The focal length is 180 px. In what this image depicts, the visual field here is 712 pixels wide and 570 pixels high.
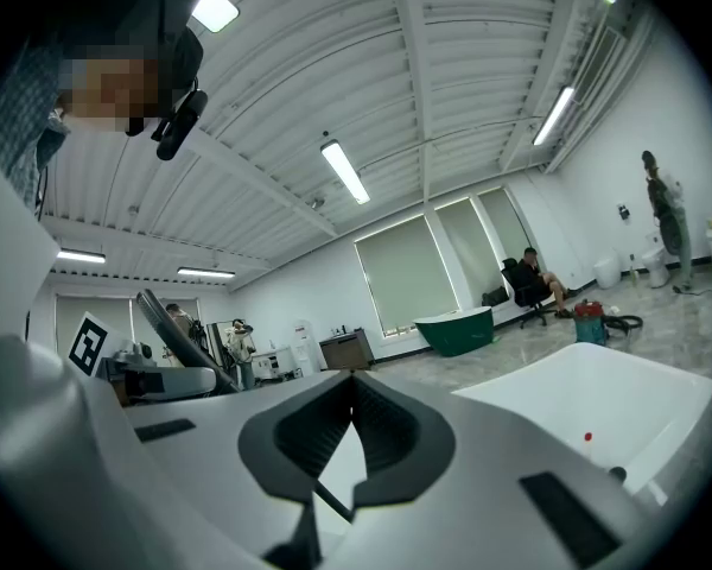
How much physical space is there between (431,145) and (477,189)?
1854mm

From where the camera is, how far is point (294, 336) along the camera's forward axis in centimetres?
374.5

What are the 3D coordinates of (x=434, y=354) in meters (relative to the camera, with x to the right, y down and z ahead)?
(1.348, 1.188, 2.802)

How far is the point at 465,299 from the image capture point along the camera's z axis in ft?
9.790

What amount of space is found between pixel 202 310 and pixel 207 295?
0.419 m

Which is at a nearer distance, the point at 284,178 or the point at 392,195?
the point at 284,178

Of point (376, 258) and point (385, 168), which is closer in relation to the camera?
point (385, 168)

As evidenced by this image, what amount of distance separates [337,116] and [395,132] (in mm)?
779

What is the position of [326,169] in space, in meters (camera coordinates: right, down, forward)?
(-0.378, -1.532, 2.078)

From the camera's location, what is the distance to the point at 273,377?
3417 mm

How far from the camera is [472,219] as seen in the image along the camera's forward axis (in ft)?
9.841

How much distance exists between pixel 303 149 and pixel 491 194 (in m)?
3.524

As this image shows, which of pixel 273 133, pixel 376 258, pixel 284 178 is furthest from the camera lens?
pixel 376 258

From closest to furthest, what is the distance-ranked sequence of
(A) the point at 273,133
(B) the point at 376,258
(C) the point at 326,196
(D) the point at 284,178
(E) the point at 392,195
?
(A) the point at 273,133 → (D) the point at 284,178 → (C) the point at 326,196 → (E) the point at 392,195 → (B) the point at 376,258

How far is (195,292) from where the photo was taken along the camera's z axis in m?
3.403

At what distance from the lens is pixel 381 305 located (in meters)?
3.447

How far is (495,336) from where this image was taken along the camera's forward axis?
239.9 cm

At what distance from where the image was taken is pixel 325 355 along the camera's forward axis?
125.83 inches

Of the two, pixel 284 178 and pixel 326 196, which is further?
pixel 326 196

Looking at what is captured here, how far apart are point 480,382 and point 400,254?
2531 mm

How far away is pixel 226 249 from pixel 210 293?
1.773 m

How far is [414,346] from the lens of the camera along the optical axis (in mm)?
3165

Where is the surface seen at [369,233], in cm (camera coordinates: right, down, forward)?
(28.3, -106.0, 355.3)
